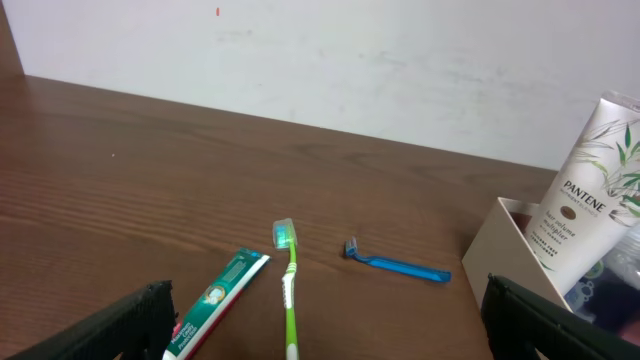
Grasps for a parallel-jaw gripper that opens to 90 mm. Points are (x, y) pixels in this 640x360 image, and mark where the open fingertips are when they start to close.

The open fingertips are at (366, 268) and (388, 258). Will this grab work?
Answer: No

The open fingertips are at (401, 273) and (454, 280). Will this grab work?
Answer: No

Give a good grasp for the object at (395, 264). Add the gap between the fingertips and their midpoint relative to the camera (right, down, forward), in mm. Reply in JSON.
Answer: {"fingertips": [[405, 260], [405, 283]], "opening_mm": 33, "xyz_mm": [86, 94, 337]}

